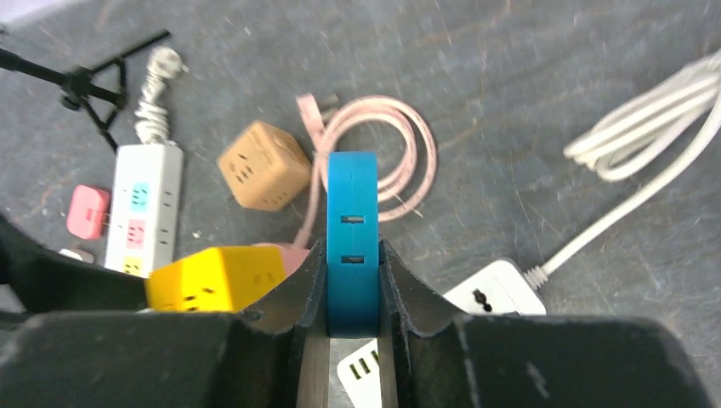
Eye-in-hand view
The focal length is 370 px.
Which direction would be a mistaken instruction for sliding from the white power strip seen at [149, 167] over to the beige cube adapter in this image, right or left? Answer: left
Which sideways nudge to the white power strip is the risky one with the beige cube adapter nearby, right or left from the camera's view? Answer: right
